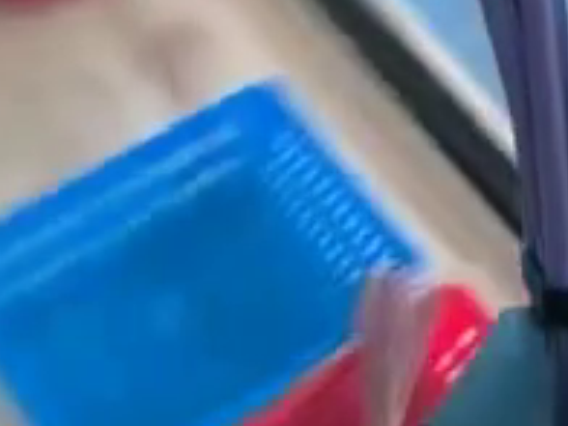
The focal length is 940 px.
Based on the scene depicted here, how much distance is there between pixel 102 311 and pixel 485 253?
0.568ft

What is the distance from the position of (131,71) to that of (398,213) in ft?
0.474

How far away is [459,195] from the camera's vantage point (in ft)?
1.510

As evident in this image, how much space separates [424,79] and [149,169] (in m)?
0.151

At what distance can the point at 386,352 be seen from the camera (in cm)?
34.6

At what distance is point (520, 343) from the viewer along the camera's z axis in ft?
0.301

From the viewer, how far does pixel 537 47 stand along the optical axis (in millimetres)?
93

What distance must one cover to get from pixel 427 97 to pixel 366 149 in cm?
4.2

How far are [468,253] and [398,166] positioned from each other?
5.6 centimetres

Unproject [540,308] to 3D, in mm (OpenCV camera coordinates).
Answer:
(27, 10, 98)

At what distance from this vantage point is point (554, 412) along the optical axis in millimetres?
77

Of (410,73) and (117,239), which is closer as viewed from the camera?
(117,239)

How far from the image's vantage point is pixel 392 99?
48.1 centimetres

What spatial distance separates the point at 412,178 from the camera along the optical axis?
462mm

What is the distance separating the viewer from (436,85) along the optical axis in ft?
1.550

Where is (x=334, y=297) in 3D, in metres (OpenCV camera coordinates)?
(0.024, 0.038, 0.428)

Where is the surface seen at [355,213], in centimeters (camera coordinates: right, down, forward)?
(3.1, 0.0, 40.6)

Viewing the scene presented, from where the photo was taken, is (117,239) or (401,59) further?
(401,59)

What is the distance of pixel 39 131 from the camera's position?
0.457 metres

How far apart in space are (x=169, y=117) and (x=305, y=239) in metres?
0.090
